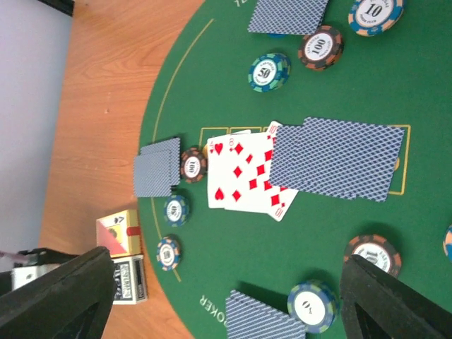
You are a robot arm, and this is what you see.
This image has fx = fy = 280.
<question>Determine how far the end effector tips are from the bowed blue diamond-backed playing card at (280, 17).</question>
<answer>0.280 metres</answer>
